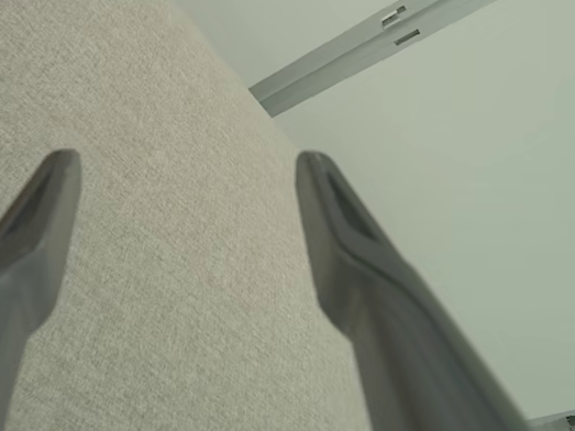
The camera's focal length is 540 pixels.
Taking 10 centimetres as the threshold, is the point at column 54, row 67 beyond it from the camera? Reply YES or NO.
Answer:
YES
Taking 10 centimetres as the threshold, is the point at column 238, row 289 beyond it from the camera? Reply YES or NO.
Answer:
YES
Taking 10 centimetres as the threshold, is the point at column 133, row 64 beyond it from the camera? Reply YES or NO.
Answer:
YES
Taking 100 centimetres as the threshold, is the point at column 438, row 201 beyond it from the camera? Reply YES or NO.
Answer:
NO
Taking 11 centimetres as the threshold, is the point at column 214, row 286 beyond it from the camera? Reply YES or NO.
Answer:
YES
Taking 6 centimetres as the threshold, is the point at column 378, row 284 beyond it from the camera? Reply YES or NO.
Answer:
YES
